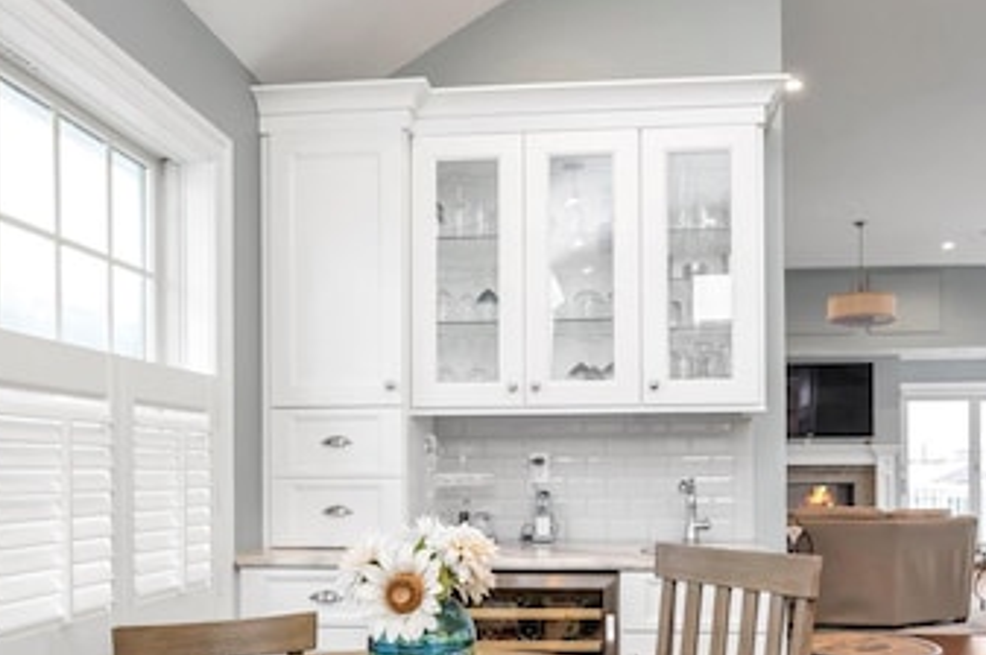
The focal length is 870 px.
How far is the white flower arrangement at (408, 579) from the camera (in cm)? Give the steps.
Endpoints: (338, 579), (495, 579)
Physical size ≈ 24.4 cm
Size in pixels = 495 − 338 = 157 px
Distance from the camera = focal length × physical size / size in pixels = 870 × 24.4 / 157 = 135.2 cm
